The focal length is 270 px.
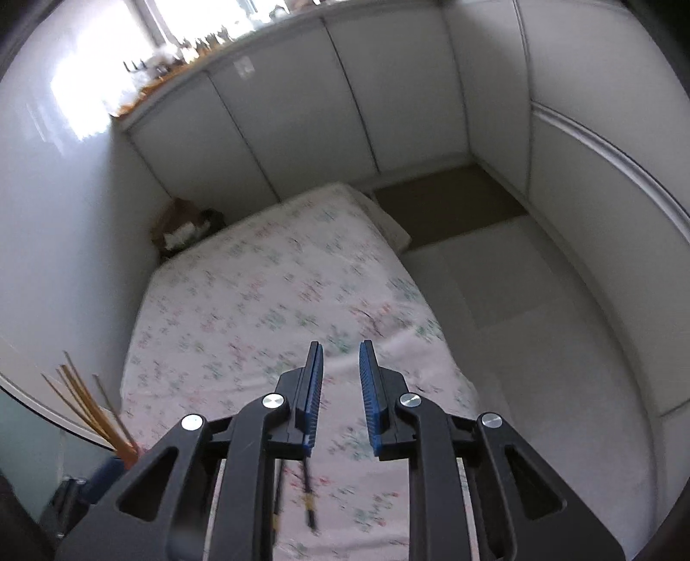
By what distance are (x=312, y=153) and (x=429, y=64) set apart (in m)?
0.539

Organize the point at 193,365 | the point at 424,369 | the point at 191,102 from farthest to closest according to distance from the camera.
the point at 191,102
the point at 193,365
the point at 424,369

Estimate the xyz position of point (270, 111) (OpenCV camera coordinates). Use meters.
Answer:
(-0.232, -0.578, 0.720)

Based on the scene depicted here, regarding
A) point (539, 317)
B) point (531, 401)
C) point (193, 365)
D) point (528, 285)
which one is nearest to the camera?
point (193, 365)

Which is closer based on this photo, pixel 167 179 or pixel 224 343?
pixel 224 343

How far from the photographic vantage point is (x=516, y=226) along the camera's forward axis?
70.4 centimetres

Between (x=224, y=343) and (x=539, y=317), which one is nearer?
(x=224, y=343)

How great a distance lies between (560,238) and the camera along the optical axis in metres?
0.553

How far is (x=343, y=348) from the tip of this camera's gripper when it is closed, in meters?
0.189

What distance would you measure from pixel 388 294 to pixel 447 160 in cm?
87.2

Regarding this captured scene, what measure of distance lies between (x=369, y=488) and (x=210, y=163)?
1.026m

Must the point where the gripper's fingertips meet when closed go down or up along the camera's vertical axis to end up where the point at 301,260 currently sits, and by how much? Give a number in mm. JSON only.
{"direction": "up", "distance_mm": 79}

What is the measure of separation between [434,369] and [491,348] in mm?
380

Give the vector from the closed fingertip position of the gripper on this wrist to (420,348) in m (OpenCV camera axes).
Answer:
(0.087, 0.032, 0.150)

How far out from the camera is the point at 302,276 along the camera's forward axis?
413 mm

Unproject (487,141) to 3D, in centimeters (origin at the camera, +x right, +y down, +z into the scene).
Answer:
(51.6, -50.5, 72.4)

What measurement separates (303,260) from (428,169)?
0.796 meters

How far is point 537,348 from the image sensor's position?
1.585ft

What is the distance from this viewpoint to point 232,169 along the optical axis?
2.811 ft

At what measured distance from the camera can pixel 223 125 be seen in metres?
0.725

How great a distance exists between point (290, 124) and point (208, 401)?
0.839 m

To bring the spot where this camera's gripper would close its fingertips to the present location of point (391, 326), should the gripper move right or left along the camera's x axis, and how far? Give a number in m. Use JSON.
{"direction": "right", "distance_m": 0.060}

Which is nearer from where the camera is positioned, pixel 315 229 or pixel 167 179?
pixel 315 229

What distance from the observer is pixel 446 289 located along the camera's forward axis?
67.4 cm

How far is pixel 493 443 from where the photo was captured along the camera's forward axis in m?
0.054

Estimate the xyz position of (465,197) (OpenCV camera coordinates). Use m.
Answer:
(0.458, -0.321, 0.856)

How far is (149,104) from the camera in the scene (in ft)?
1.872
